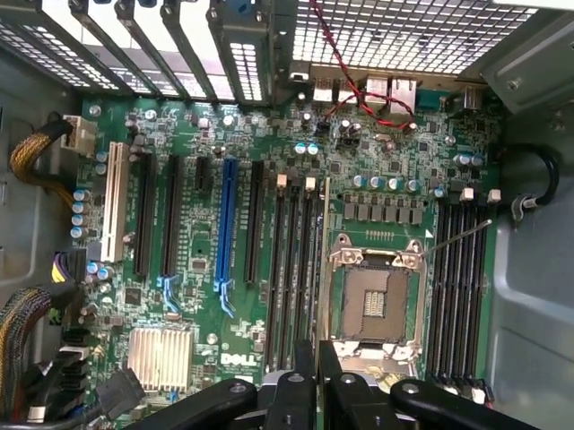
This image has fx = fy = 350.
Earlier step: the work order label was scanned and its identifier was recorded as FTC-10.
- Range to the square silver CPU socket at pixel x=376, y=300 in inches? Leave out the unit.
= 10.7
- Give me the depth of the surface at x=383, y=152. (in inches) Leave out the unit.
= 10.7
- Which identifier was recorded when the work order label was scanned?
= The recorded identifier was FTC-10.
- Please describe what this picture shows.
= The picture shows the inside of a metal computer case with a green circuit board carrying slots, connectors and a processor socket, with a black gripper at the bottom edge.
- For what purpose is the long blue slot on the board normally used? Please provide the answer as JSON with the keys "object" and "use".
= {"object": "long blue slot", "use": "holding an expansion card and connecting it to the board"}
